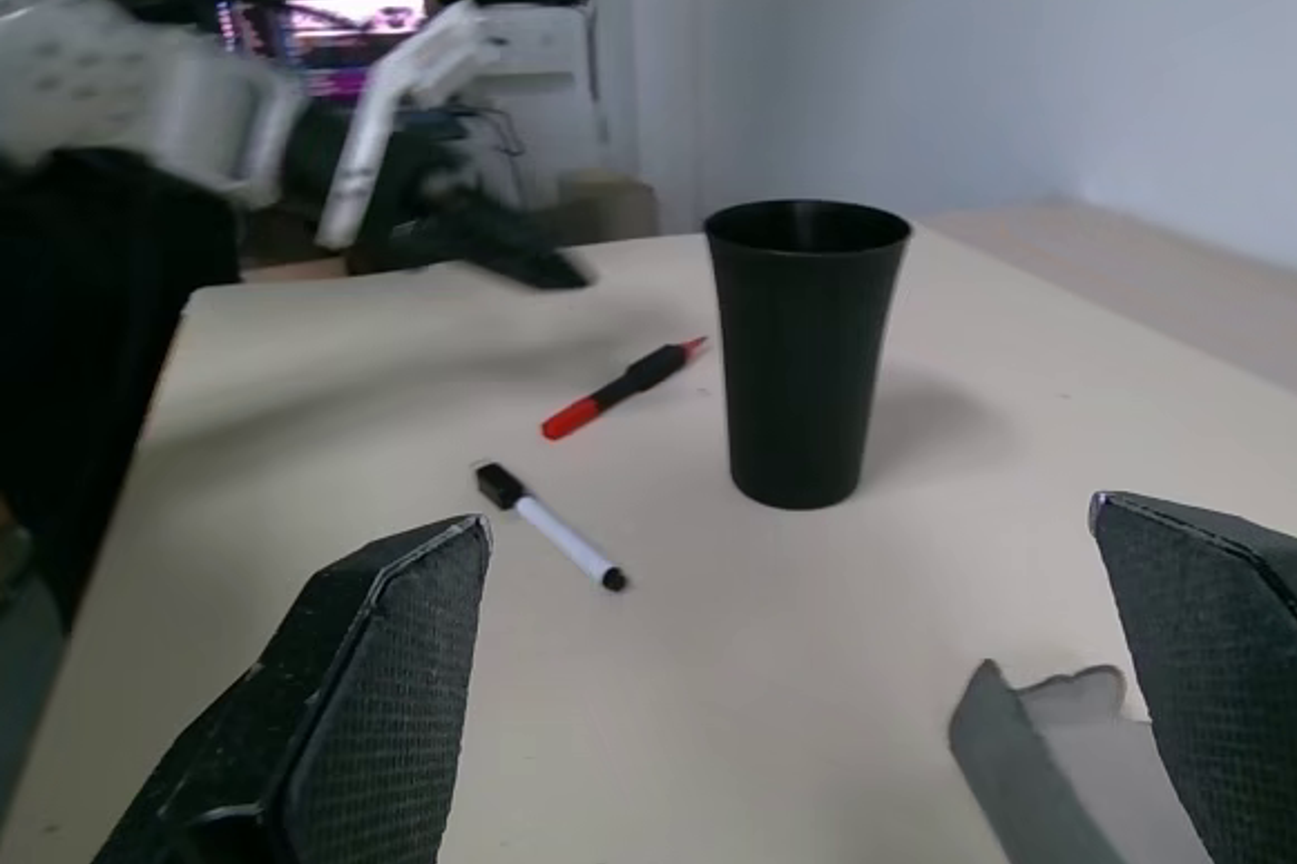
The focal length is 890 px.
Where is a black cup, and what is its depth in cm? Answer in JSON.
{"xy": [782, 367], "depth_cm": 35.1}
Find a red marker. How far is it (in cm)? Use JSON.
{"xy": [666, 360], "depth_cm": 49.9}
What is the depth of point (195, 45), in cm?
37.0
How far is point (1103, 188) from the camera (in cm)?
82.1
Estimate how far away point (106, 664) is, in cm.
30.9
